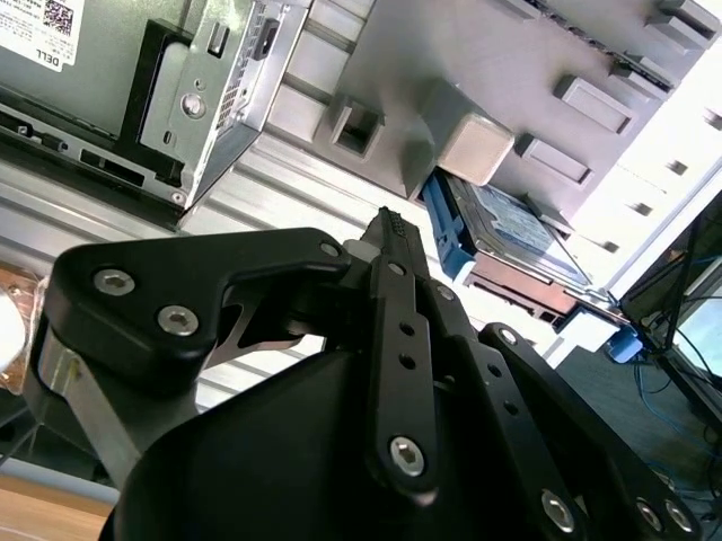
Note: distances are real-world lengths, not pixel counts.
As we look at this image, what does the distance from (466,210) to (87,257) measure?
21.6 cm

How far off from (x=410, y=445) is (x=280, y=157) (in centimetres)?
32.0

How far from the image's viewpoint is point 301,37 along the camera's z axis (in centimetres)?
31.3

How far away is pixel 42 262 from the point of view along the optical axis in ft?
1.332

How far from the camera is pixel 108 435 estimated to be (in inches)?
2.72

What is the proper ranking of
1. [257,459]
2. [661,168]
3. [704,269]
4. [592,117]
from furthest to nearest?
[704,269], [661,168], [592,117], [257,459]

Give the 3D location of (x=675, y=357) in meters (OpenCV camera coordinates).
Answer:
(0.781, 0.223, 1.093)

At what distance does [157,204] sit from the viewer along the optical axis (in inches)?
7.72

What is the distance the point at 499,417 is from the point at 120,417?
0.205 ft

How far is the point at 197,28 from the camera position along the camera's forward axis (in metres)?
0.160

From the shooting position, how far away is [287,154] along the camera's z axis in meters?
0.355

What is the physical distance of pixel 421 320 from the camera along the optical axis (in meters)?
0.101

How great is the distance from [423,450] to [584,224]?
368 millimetres

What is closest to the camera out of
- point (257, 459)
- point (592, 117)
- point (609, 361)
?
point (257, 459)

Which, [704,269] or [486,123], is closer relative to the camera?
[486,123]

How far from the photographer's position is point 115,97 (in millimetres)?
183

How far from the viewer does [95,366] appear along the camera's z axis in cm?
7.2

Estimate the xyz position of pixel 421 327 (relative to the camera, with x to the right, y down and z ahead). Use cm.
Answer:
(1.4, 1.3, 9.8)

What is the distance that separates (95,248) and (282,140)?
287 millimetres

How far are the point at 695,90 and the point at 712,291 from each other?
113.5cm

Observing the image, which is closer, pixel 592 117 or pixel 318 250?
pixel 318 250

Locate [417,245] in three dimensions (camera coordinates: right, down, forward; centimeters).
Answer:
(1.9, -0.7, 14.4)

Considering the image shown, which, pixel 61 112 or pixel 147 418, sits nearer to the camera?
pixel 147 418
